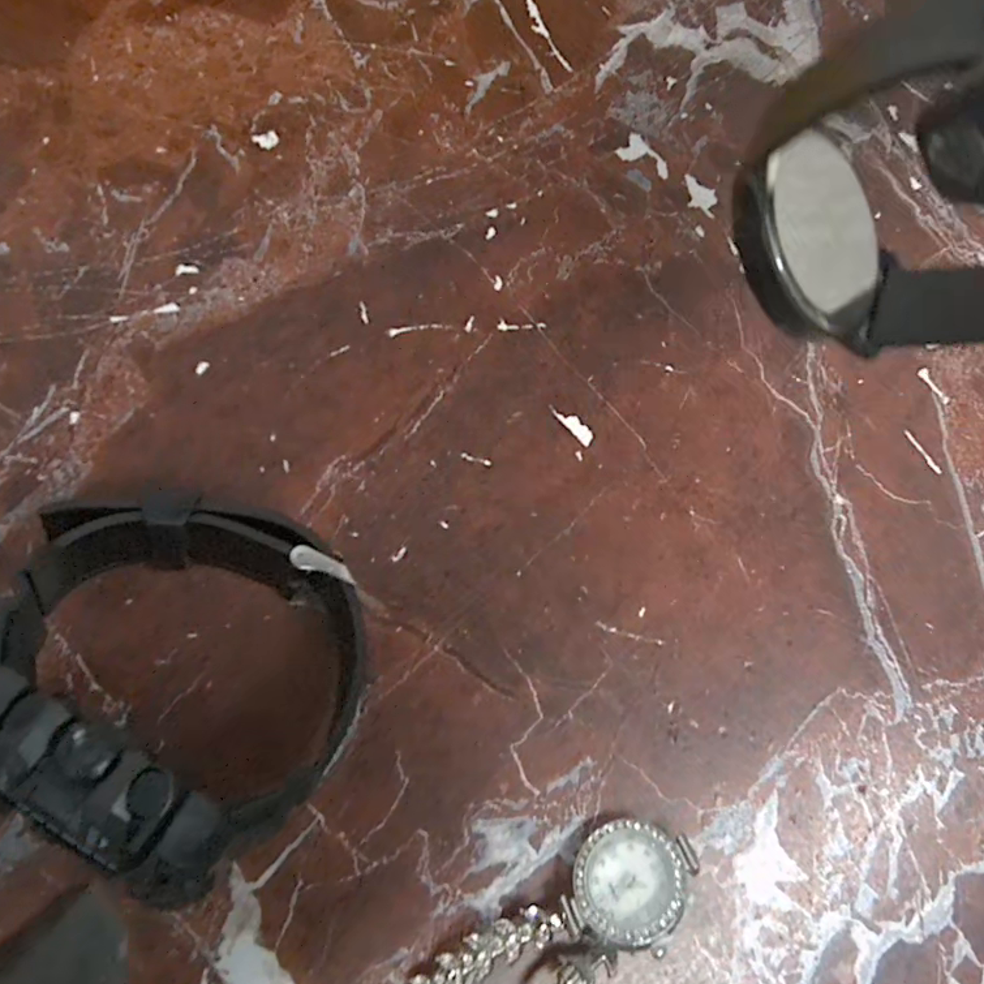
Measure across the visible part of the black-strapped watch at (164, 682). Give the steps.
Actual size ≈ 7.1 cm
Edge pixels: (79, 854), (252, 509)
Size in the image = √((252 − 79)² + (854 − 509)²) = 386 px
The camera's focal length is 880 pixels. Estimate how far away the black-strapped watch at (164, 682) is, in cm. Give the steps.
Distance from the camera = focal length × actual size / size in the image = 880 × 7.1 / 386 = 16.2 cm
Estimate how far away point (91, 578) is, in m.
0.203
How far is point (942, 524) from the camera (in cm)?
25.7
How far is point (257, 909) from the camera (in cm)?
19.2
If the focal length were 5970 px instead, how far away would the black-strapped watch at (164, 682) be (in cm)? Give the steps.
Distance from the camera = focal length × actual size / size in the image = 5970 × 7.1 / 386 = 109.8 cm
